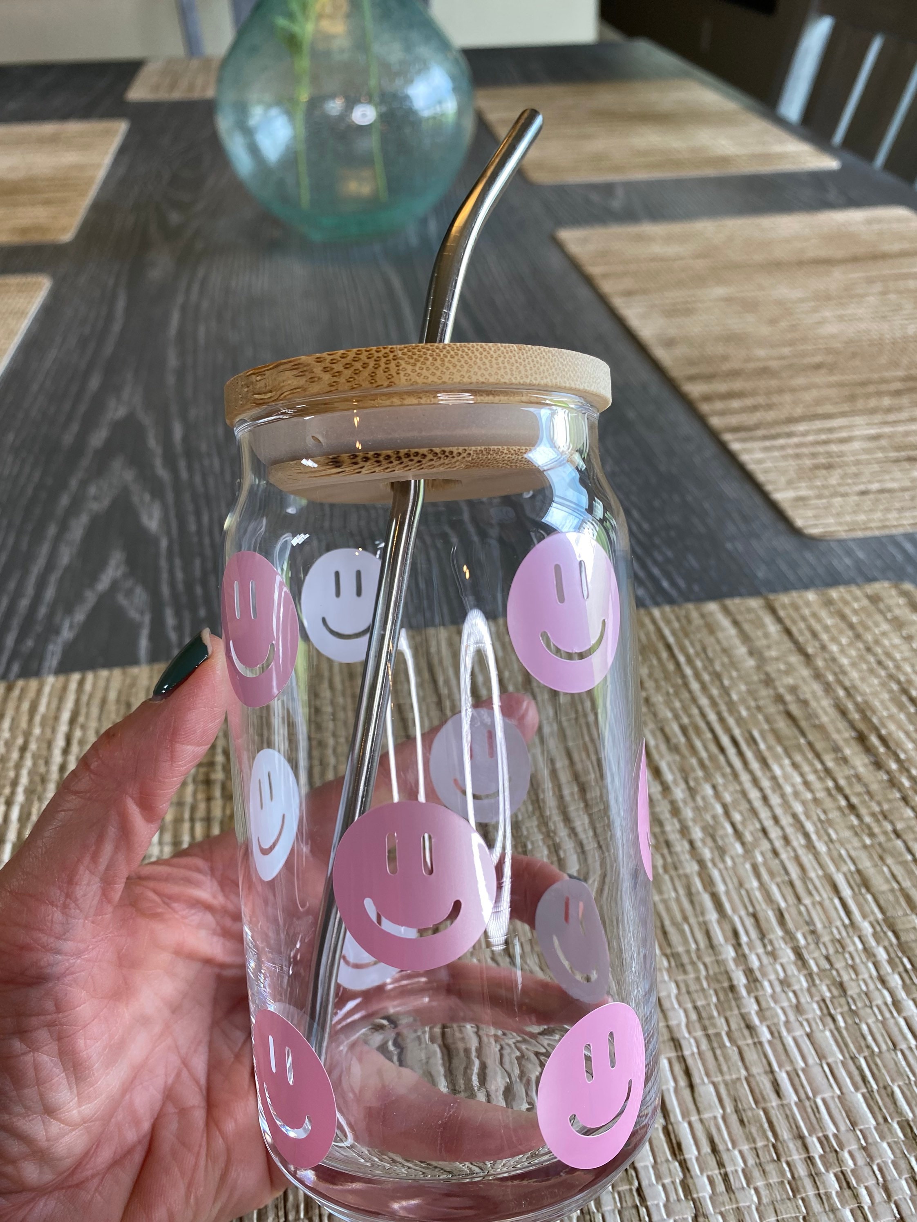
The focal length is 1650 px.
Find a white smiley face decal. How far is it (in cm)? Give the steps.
Position in the image: (271, 812)
Edges: (268, 880), (273, 749)
Apparent size = sqrt((273 - 268)^2 + (880 - 749)^2) = 131 px
Real size: about 2.6 cm
Distance from the camera = focal length * real size / apparent size = 1650 * 2.6 / 131 = 32.7 cm
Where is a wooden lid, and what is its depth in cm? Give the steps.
Position in the image: (419, 373)
Edges: (229, 384), (607, 366)
Apparent size = sqrt((607 - 229)^2 + (384 - 366)^2) = 378 px
Real size: about 6.6 cm
Distance from the camera = focal length * real size / apparent size = 1650 * 6.6 / 378 = 28.8 cm
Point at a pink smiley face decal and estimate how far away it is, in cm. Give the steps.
Position in the image: (413, 884)
Edges: (378, 807), (450, 962)
Apparent size = sqrt((450 - 378)^2 + (962 - 807)^2) = 171 px
Real size: about 3.1 cm
Distance from the camera = focal length * real size / apparent size = 1650 * 3.1 / 171 = 29.9 cm
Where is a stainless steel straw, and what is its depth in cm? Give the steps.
Position in the image: (401, 557)
Edges: (320, 1056), (526, 110)
Apparent size = sqrt((526 - 320)^2 + (1056 - 110)^2) = 968 px
Real size: about 18.8 cm
Distance from the camera = focal length * real size / apparent size = 1650 * 18.8 / 968 = 32.0 cm
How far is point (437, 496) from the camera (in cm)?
32.0
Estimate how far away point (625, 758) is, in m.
0.33
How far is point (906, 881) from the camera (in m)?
0.38
